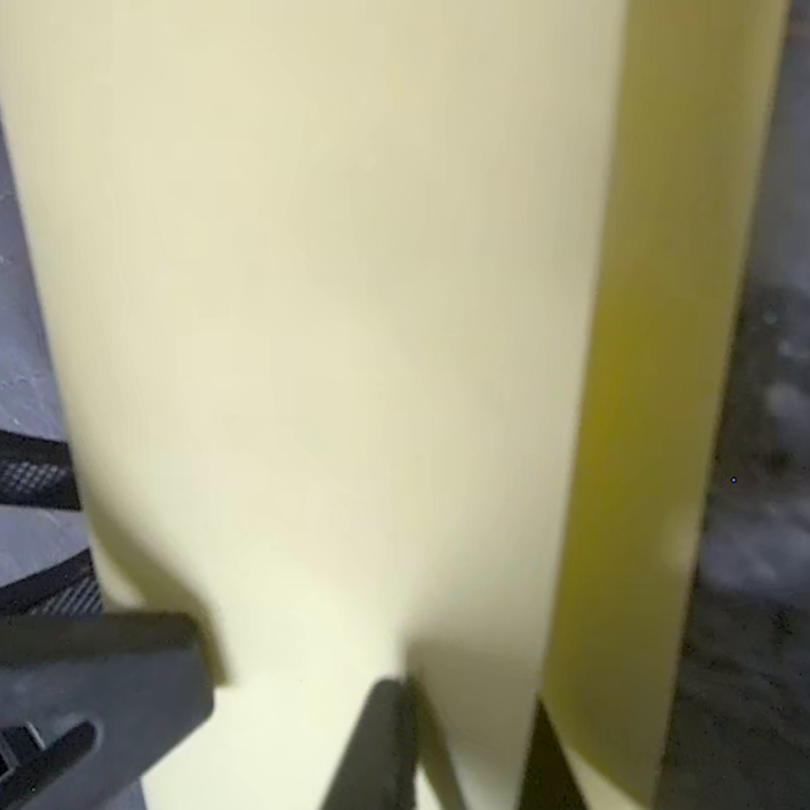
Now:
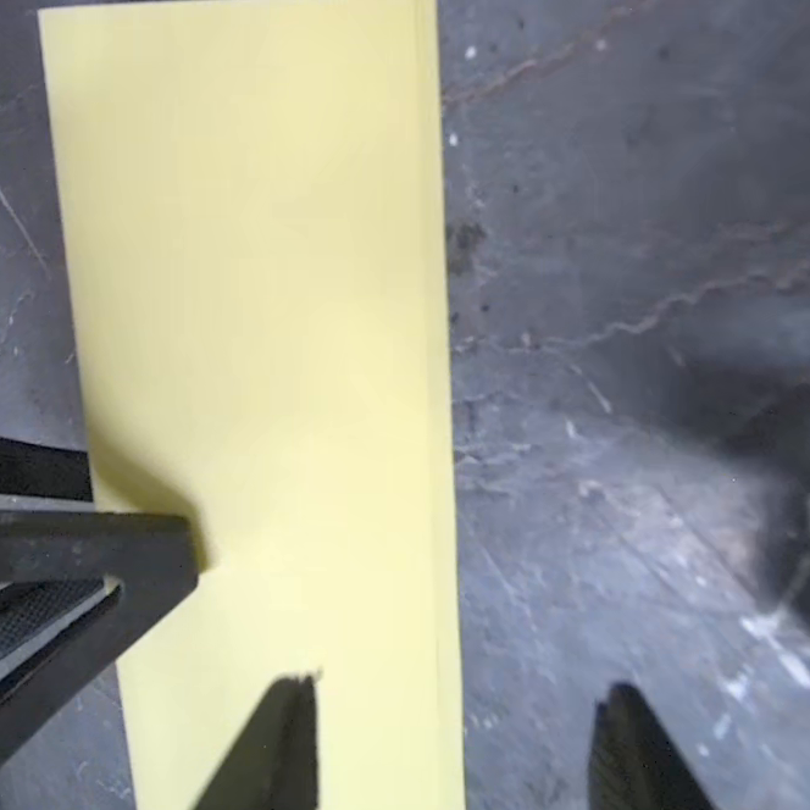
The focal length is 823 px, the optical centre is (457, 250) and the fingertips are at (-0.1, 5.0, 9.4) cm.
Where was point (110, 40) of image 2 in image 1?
out of view
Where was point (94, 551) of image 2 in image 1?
[49, 687]
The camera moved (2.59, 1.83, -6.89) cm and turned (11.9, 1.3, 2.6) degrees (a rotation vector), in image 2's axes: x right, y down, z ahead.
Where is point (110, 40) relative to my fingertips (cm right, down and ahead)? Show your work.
Match in image 1: out of view, so can't triangulate
Depth by eye ~ 16.2 cm
Right of the camera ~ -6.8 cm
Down from the camera ~ -3.9 cm
From the fingertips = (right, down, depth) - fingertips = (-6.8, -3.9, 16.2) - (-0.1, 5.0, 9.4) = (-6.7, -8.9, 6.8) cm
Would closing now pinch that exact spot? no
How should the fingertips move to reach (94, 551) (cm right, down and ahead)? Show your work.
Match in image 1: (49, 687)
Lens distortion: small
Without the rotation = (49, 687) rotated by (-11.9, -1.3, -2.6) degrees = (-12, 968)
Parallax in y = 968 - 551 = 417 px
Pixels from centre = 968 - 250 = 718 px
Depth = (focal length * move down - pixels from centre * move ahead) / parallax = (823 * 1.83 - 718 * (-6.89)) / 417 = (1506.09 - (-4947.02)) / 417 = 6453.11 / 417 = 15.5 cm
Right of the camera ~ -6.8 cm
Down from the camera ~ 5.3 cm
From the fingertips = (right, down, depth) - fingertips = (-6.8, 5.3, 15.5) - (-0.1, 5.0, 9.4) = (-6.7, 0.3, 6.1) cm
Would closing now pinch that exact spot? no
